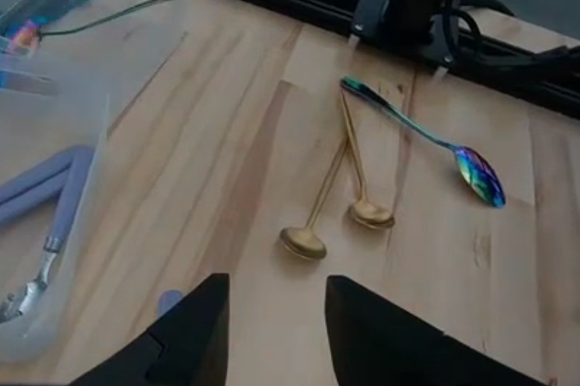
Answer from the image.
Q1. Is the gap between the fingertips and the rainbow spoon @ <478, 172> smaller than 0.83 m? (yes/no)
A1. yes

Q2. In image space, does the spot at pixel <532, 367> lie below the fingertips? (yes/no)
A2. yes

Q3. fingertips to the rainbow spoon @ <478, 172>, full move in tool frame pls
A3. 0.214 m to the right, 0.054 m down, 0.336 m forward

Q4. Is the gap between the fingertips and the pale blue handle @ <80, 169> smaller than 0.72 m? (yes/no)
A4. yes

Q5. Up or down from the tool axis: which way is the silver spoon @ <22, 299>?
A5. down

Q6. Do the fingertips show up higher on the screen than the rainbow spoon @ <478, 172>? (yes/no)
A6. no

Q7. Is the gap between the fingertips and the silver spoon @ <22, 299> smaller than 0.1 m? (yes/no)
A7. no

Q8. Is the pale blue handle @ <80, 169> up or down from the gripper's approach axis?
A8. down

